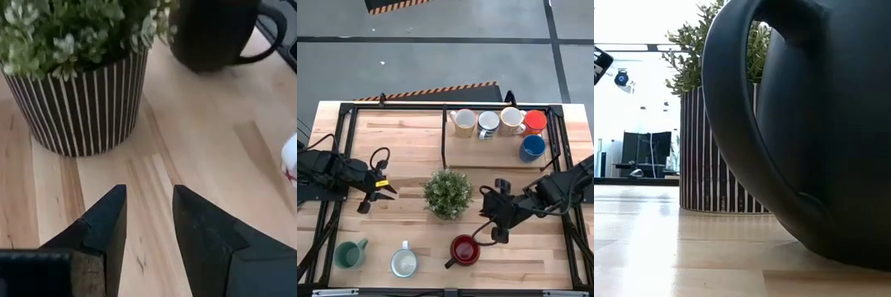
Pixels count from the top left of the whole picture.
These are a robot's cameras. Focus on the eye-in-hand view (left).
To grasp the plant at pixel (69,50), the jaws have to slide left.
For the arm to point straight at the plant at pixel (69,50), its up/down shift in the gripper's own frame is 0.058 metres up.
